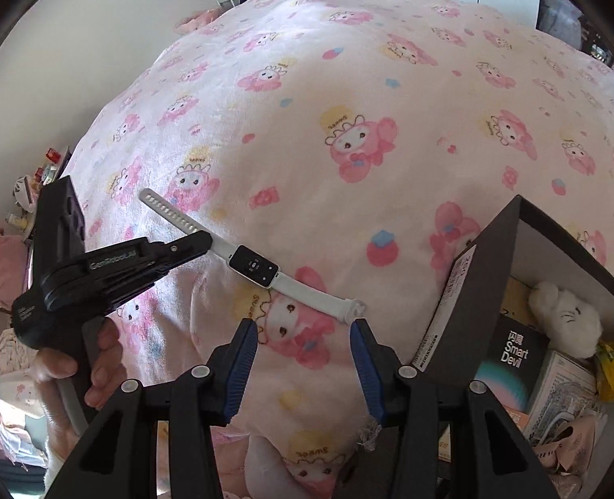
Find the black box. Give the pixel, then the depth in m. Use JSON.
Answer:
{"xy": [488, 267], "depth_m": 0.113}

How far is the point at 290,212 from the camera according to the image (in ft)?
0.773

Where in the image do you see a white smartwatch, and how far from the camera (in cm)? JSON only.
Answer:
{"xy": [253, 264], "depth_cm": 21.4}

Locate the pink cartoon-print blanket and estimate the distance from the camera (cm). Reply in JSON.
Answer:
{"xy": [347, 106], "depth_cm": 25.7}

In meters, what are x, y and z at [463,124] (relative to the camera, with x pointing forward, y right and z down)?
(0.225, 0.187, -0.152)

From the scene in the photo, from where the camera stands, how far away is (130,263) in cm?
12.8

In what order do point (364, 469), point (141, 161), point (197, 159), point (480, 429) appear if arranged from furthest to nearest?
point (141, 161)
point (197, 159)
point (364, 469)
point (480, 429)

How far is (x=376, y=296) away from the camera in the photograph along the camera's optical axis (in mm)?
193

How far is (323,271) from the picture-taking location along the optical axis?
211 mm

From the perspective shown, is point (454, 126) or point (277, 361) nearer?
point (277, 361)

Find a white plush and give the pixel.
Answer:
(564, 319)

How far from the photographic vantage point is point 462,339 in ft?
0.348

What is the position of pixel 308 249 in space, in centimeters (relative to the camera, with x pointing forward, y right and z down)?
(22.0, 0.1, 0.0)

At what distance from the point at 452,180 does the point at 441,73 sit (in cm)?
20.2

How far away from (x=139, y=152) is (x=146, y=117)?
12.1 cm

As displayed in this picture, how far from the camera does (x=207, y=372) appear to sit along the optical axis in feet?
0.238

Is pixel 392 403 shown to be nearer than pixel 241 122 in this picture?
Yes

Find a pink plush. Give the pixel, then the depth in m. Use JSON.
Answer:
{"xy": [307, 468], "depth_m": 0.151}

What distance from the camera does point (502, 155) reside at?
204 millimetres

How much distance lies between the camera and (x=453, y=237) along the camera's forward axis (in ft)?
0.638

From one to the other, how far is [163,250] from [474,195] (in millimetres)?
277

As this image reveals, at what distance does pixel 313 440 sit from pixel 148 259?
186 millimetres
